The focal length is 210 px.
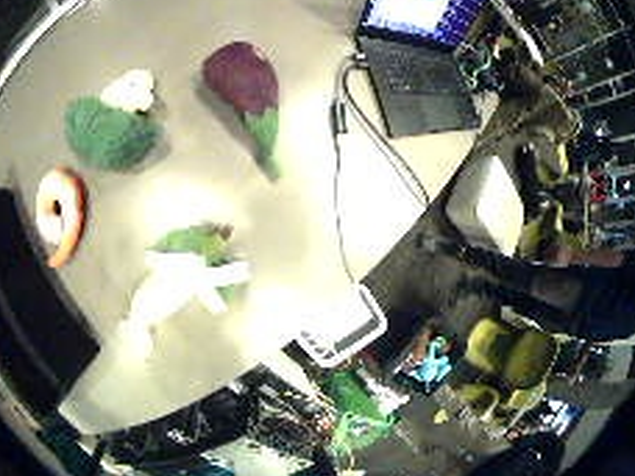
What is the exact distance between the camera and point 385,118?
0.350m

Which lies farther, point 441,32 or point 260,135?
point 441,32

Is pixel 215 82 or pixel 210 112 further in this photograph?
pixel 210 112

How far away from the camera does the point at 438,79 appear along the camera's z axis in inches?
15.02

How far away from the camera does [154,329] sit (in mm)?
280

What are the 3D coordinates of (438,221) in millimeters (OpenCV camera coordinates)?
(814, -81, 1308)

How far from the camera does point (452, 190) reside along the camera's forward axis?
4.364 feet

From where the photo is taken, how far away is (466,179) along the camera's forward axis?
1.156 m

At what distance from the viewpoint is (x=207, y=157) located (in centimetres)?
27.6

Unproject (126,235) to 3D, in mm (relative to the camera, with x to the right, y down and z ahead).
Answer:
(-290, 13, 250)

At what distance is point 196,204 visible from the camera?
0.919 feet

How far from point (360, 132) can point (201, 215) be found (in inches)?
12.12

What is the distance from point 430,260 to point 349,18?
1.369 metres

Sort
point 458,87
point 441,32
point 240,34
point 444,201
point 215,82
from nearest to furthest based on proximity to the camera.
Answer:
point 215,82
point 240,34
point 441,32
point 458,87
point 444,201

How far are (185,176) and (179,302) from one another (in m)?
0.180

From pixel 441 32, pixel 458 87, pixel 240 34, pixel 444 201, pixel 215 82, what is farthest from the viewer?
pixel 444 201

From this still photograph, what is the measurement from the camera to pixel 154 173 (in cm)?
25.3

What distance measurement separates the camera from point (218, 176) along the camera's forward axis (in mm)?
285

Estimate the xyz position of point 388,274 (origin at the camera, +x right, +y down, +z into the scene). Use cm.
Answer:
(41.7, 22.3, 123.2)

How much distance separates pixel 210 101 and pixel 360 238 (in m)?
0.343

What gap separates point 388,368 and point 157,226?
1054 millimetres

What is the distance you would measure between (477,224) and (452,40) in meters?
1.018

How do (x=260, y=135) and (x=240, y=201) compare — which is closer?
(x=260, y=135)
